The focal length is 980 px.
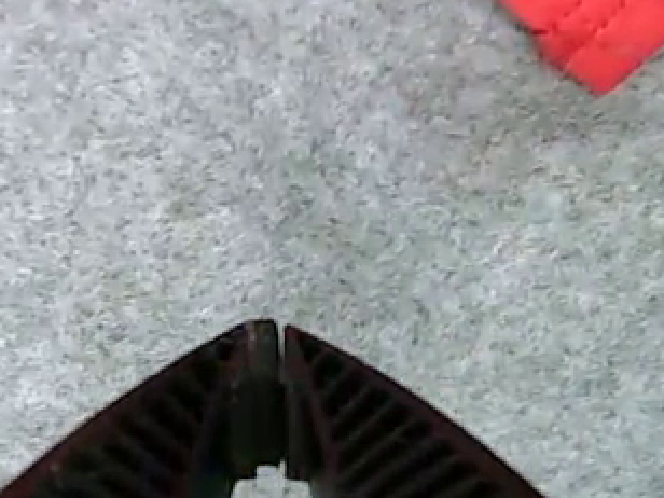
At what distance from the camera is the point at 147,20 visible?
0.505 ft

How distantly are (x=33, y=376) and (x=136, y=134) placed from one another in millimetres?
59

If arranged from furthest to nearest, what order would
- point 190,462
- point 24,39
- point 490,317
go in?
point 490,317 > point 24,39 > point 190,462

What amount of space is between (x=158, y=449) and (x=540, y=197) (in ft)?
0.30

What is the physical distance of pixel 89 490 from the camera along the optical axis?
0.324 feet

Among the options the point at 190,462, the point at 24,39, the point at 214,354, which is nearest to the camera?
the point at 190,462

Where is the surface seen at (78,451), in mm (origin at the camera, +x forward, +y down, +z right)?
(104, 21, -27)

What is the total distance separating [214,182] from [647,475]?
0.11 meters

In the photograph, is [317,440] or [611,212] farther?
[611,212]

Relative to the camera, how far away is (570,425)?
205mm

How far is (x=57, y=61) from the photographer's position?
0.516 ft

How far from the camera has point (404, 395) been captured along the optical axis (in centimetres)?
11.5

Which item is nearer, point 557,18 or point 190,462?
point 190,462

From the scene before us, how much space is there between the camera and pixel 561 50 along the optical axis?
14.8 cm

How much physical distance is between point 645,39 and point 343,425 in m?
0.08

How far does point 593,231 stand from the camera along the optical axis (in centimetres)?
17.8

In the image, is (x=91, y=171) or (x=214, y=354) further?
(x=91, y=171)

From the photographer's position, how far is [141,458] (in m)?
0.10

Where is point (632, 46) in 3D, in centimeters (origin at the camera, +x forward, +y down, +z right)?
(14.8, -3.1, 4.6)

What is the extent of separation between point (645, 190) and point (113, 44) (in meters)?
0.10

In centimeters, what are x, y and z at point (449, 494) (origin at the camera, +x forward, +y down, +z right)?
(9.8, 2.4, 1.2)

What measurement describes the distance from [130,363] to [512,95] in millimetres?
90

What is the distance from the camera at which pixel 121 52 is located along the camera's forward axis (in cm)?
15.7
